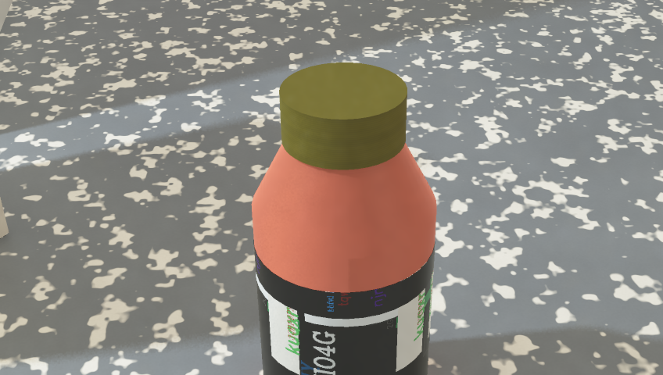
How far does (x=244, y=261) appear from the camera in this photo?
1.082 ft

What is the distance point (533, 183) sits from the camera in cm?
37.2

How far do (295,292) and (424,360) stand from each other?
0.156 ft

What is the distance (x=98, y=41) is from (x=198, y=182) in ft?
0.536

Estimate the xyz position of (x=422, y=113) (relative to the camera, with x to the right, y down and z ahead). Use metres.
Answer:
(0.042, -0.034, 0.424)

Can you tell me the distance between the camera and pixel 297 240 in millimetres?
214

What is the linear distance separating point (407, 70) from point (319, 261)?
266 millimetres

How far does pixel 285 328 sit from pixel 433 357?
2.90 inches

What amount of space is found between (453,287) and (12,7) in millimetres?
356

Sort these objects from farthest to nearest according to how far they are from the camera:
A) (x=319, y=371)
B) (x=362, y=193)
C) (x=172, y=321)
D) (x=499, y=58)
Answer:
(x=499, y=58)
(x=172, y=321)
(x=319, y=371)
(x=362, y=193)

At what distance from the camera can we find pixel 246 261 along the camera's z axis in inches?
12.99

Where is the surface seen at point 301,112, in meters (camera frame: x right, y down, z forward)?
(-0.007, -0.017, 0.205)

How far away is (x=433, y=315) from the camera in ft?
0.996

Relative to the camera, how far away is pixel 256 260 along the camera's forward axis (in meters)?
0.232

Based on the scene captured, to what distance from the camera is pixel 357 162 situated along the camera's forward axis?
0.208m

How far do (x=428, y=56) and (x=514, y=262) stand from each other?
0.586ft

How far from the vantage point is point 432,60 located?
47.4 cm

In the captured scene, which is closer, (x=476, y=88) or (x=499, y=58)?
(x=476, y=88)

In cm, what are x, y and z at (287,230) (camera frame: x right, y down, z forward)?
(-1.0, 1.0, 21.5)

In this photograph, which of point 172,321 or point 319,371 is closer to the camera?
point 319,371

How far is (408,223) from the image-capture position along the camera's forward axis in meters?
0.216

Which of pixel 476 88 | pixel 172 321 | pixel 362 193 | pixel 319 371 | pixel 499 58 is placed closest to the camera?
pixel 362 193

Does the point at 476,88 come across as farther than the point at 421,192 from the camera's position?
Yes
